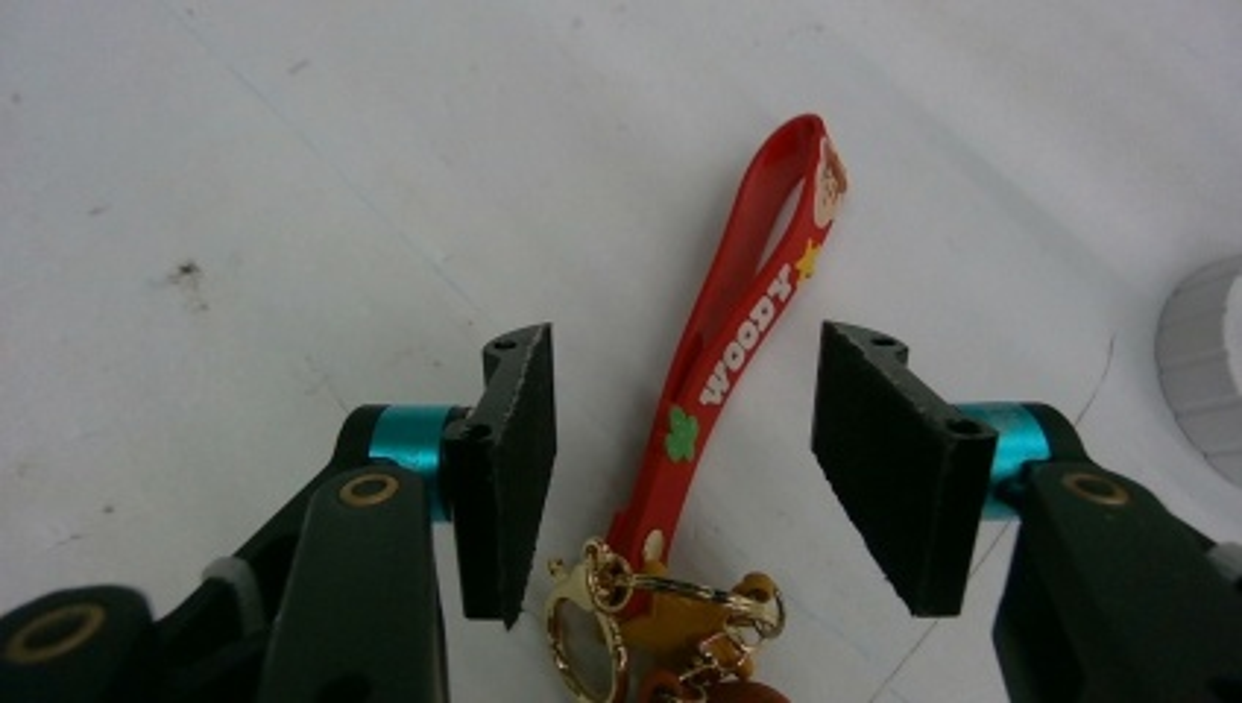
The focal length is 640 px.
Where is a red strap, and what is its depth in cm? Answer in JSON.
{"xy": [751, 285], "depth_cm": 13.6}
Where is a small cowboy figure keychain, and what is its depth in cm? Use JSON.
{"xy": [695, 628], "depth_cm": 11.1}
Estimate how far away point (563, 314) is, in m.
0.141
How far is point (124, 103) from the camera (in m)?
0.151
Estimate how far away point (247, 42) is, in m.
0.157
